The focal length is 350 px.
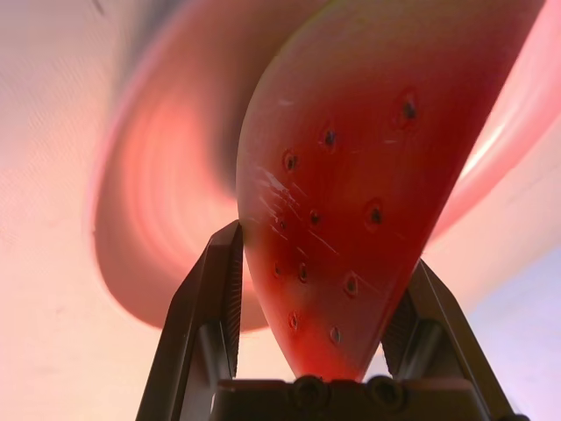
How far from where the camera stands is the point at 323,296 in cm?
9.2

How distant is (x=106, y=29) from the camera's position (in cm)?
8.1

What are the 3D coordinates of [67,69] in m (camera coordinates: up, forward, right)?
(0.034, 0.083, -0.051)

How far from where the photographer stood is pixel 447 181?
60 millimetres

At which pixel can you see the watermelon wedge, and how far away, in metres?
(358,167), 0.073 metres

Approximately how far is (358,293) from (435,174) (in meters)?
0.034

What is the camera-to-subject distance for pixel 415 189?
0.064 m

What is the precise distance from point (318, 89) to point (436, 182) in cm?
3.4

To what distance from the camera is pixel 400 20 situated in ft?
0.199

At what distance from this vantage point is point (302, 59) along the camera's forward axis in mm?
80

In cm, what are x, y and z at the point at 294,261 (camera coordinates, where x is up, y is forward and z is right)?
(-1.5, 9.8, 0.5)

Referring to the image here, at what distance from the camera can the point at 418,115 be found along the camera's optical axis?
6.1 centimetres

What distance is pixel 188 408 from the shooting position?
0.066m

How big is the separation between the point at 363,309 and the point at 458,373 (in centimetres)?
2.3

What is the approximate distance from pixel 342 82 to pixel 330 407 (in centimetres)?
6.2

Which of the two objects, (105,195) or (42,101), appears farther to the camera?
(105,195)

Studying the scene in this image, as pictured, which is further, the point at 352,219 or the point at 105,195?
the point at 105,195

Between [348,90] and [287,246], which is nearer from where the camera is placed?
[348,90]
